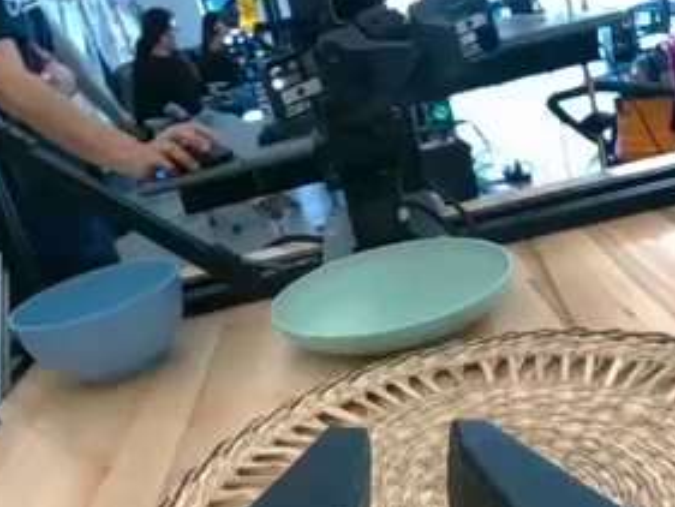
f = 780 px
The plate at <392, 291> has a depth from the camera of 665mm.
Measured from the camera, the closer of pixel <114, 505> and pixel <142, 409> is pixel <114, 505>.
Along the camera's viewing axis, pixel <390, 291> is 666mm out.
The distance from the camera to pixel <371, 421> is 484mm.
